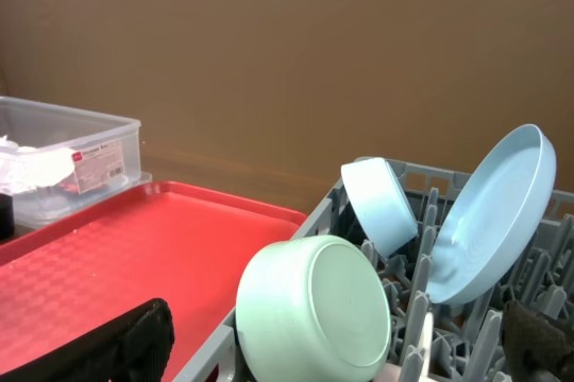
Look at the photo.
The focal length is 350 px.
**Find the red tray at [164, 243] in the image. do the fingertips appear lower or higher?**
lower

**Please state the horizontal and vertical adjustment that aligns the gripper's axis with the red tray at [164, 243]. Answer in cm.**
21.8 cm left, 16.8 cm down

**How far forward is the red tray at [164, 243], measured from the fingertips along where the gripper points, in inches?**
roughly 11.4 in

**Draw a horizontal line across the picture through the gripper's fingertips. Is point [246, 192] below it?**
no

